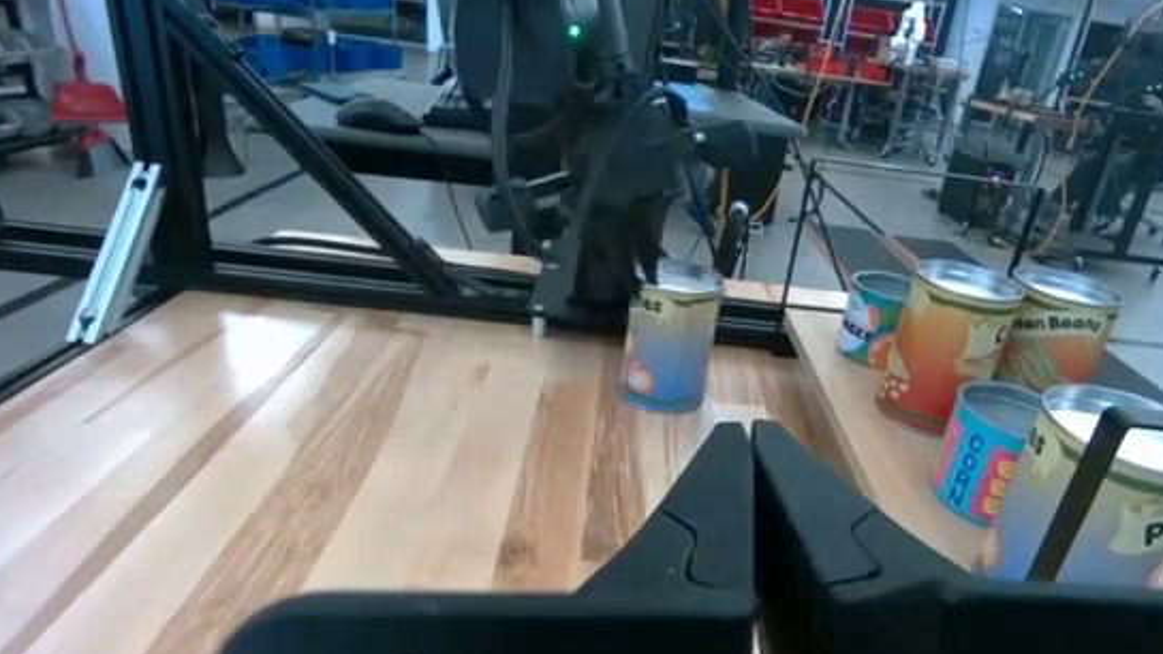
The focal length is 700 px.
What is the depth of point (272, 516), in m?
0.37
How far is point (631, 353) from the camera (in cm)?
51.7
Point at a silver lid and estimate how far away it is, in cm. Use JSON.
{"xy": [1070, 287], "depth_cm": 45.3}
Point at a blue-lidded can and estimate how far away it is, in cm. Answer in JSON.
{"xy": [674, 310], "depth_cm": 49.3}
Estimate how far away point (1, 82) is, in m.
3.22
